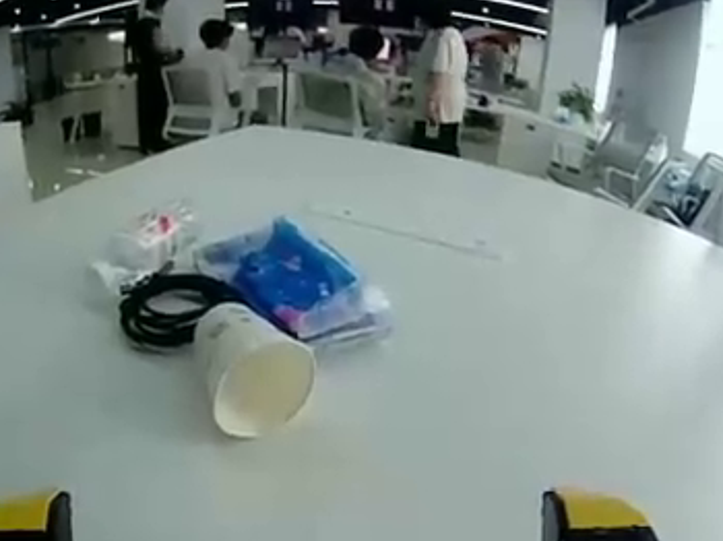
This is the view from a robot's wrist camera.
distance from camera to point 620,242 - 72.5 centimetres
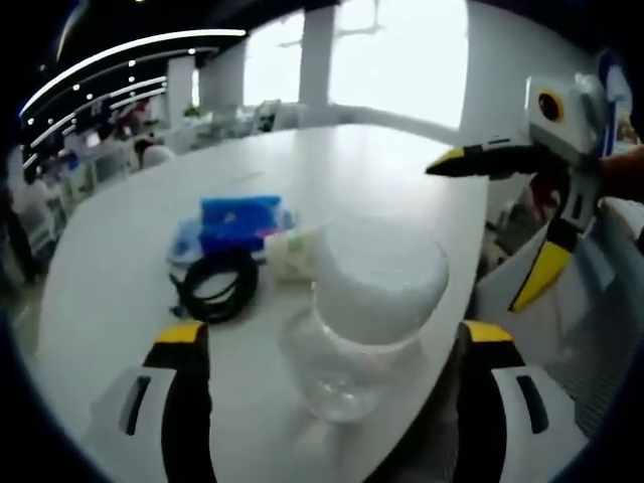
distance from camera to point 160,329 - 17.5 centimetres
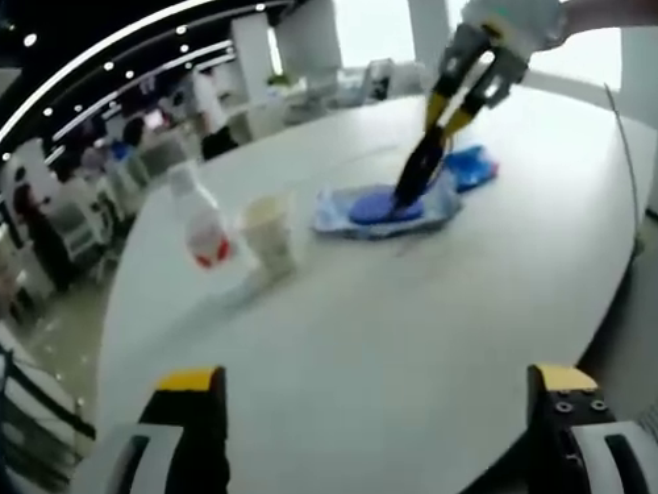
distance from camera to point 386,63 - 234.1 centimetres
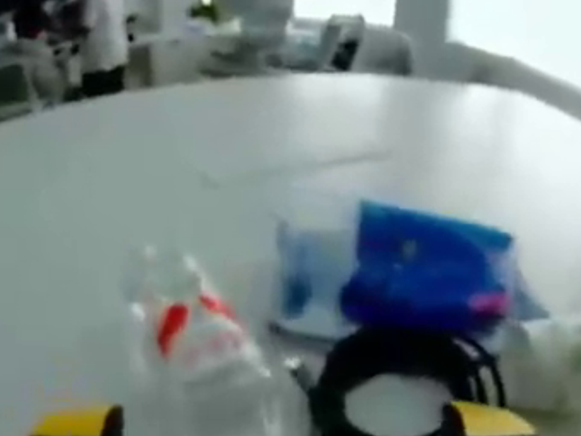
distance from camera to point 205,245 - 31.0 centimetres
